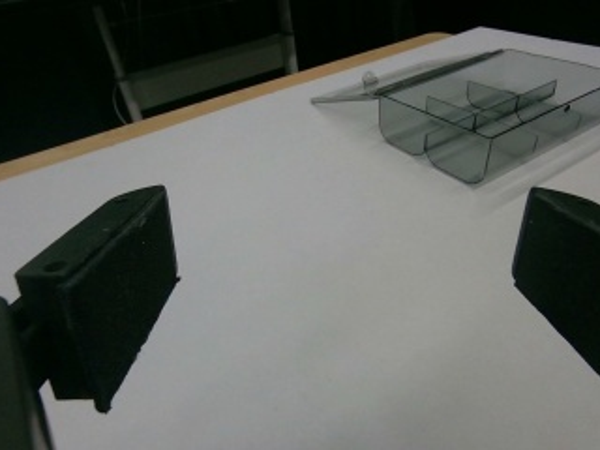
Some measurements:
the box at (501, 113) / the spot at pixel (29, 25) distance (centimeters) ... 178.3
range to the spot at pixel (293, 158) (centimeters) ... 38.4
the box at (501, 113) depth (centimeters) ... 39.5
